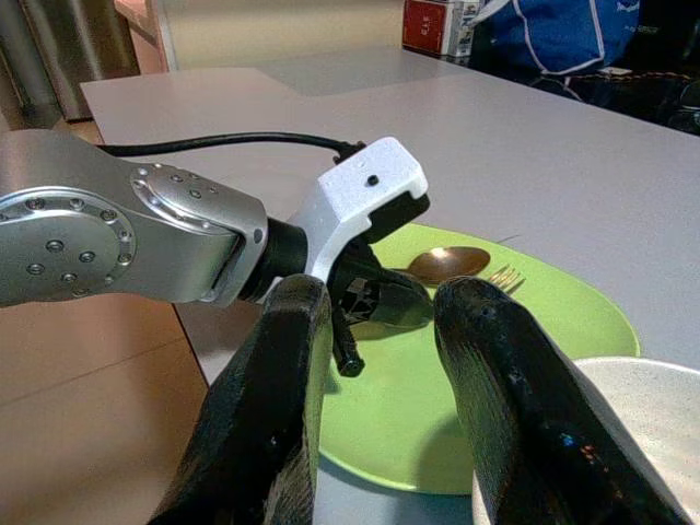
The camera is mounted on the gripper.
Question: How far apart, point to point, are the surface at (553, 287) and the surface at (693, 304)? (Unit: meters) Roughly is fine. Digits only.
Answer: 0.09

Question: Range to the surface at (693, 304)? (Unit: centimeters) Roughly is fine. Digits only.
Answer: 30

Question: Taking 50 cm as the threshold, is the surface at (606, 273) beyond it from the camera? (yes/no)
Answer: no

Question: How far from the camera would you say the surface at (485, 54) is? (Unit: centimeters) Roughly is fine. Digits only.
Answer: 95

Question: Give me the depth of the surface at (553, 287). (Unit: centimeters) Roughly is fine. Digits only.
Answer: 31

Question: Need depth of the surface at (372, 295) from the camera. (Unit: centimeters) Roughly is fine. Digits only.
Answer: 24

